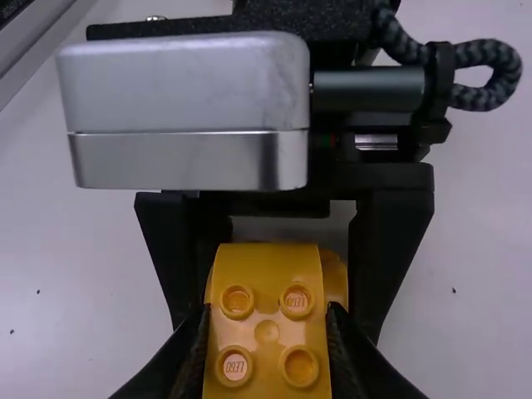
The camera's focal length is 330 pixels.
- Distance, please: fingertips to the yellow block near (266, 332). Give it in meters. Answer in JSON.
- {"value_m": 0.008}
